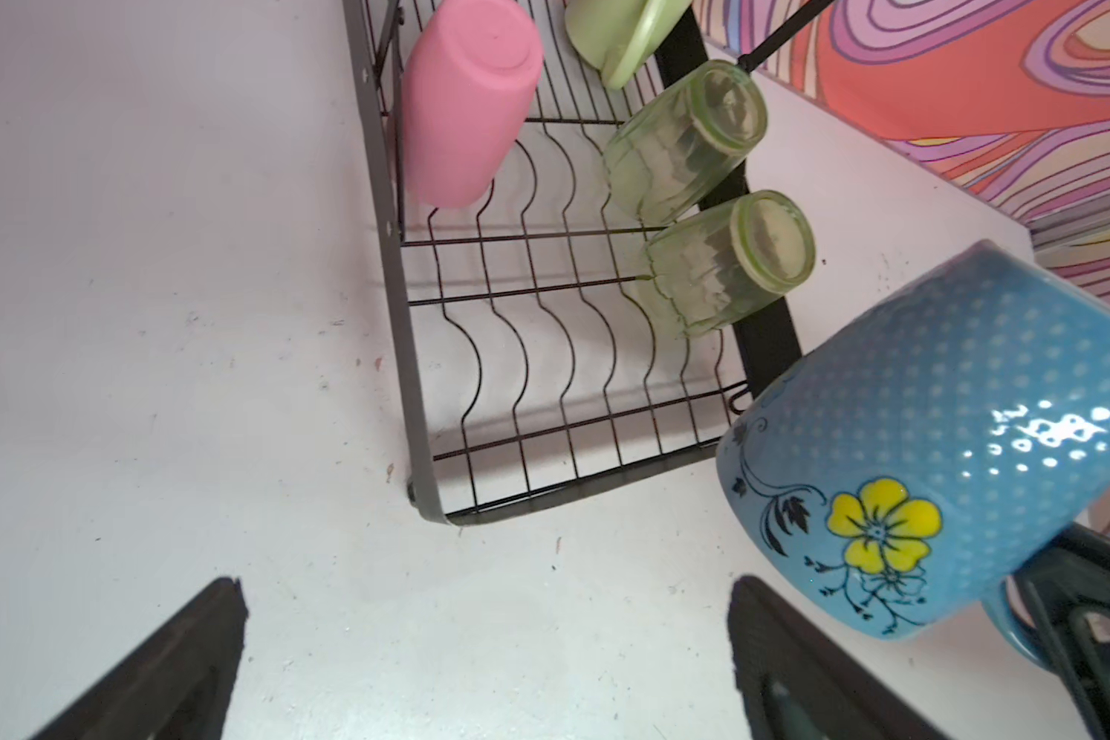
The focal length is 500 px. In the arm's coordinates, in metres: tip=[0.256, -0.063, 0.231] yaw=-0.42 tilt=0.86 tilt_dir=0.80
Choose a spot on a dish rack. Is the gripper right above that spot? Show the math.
Dish rack: pixel (394, 275)
Where the gripper would land: (340, 542)
Gap right in the picture ≈ 0.011 m
Gap up in the picture ≈ 0.132 m
Picture right, in the arm's axes = (cos(yaw), sin(yaw)) = (cos(-0.42), sin(-0.42)) = (0.913, -0.408)
Picture up, in the arm's axes = (-sin(yaw), cos(yaw)) = (0.408, 0.913)
Move = gap right × picture right + gap up × picture up = 0.011 × (0.913, -0.408) + 0.132 × (0.408, 0.913) = (0.064, 0.116) m
Goal = tip + move = (0.256, -0.063) + (0.064, 0.116) = (0.320, 0.053) m
Distance to move = √(0.064² + 0.116²) = 0.132 m
Lined up (within 0.02 m)? 0.132 ≥ 0.02, so no
